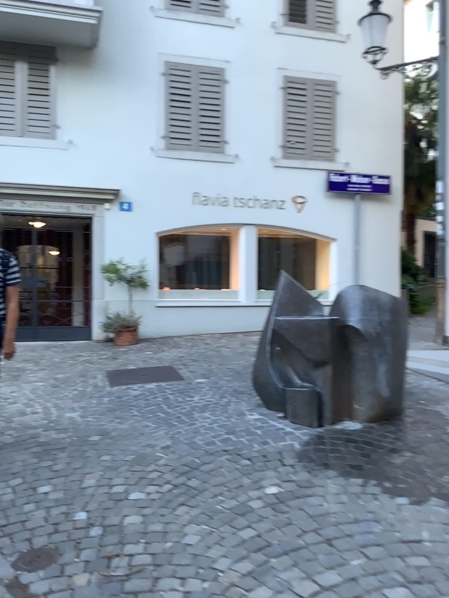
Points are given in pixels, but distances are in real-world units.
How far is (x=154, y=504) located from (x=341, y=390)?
1.81 metres

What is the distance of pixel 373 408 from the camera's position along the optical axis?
4224 mm

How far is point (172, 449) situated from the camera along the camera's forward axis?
3874 millimetres

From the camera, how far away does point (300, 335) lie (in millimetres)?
4259

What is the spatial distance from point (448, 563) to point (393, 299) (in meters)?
2.34

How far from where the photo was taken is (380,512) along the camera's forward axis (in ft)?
9.34

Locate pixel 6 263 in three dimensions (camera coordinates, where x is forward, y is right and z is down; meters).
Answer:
(3.97, -1.57, -0.26)

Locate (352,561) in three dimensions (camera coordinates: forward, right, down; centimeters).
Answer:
(241, 56, 115)

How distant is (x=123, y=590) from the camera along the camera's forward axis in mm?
2300

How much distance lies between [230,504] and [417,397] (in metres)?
2.39

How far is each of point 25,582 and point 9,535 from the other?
1.58ft

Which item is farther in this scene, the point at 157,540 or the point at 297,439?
the point at 297,439

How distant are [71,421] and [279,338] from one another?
189cm

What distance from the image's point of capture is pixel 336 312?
169 inches

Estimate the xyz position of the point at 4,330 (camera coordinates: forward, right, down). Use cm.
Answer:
(400, -160, 23)

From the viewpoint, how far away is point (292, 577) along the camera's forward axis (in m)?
2.31

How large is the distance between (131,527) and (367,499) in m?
1.27

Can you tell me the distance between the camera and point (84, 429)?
4443mm

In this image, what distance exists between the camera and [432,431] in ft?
13.0
